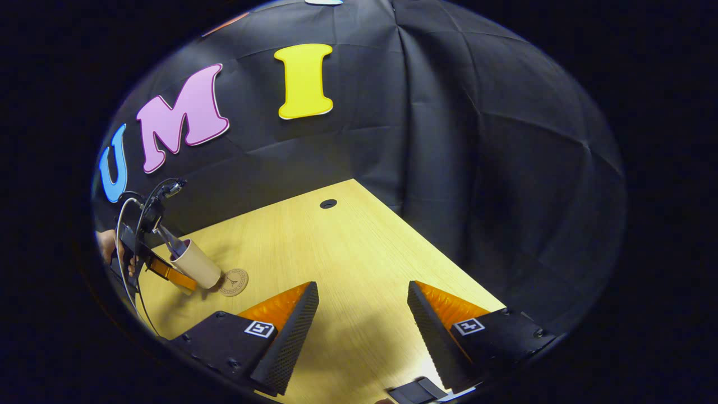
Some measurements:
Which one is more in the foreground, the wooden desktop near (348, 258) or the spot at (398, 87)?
The wooden desktop near (348, 258).

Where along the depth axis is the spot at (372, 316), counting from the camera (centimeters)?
Roughly 22.1cm.

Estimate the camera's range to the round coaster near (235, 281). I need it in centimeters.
Roughly 29.5cm.

